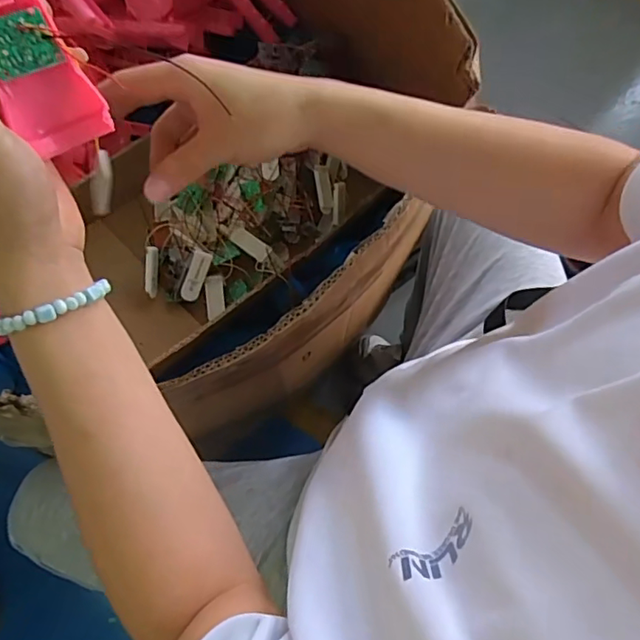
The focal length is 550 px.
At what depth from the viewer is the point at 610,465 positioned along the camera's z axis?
0.17 metres

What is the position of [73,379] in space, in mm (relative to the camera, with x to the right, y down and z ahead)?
(-128, 31, 283)

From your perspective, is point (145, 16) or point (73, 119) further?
point (145, 16)

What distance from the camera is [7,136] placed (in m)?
0.25

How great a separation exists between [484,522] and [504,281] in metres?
0.45

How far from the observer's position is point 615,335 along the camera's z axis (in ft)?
0.76

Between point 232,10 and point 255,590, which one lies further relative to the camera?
point 232,10

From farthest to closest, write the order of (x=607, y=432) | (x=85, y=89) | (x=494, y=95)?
(x=494, y=95) > (x=85, y=89) > (x=607, y=432)

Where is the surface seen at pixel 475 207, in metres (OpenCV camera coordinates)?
(0.112, -0.081, 0.405)

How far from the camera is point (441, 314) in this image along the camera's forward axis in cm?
63.5

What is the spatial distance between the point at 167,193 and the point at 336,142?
0.12 m

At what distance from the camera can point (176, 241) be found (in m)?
0.66

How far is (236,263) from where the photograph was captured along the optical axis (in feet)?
2.14

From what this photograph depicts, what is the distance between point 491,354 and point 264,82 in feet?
0.73

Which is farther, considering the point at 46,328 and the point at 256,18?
the point at 256,18

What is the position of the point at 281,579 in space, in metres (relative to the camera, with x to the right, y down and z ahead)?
(-0.035, 0.234, 0.487)

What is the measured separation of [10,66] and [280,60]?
1.538 feet

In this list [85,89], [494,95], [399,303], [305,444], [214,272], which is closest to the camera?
[85,89]

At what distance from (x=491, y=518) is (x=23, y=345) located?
9.08 inches

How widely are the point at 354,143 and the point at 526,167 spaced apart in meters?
0.12

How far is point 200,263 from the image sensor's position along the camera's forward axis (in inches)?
25.04

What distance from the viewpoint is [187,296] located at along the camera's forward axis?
2.093ft

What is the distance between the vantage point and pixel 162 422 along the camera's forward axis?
1.041 ft
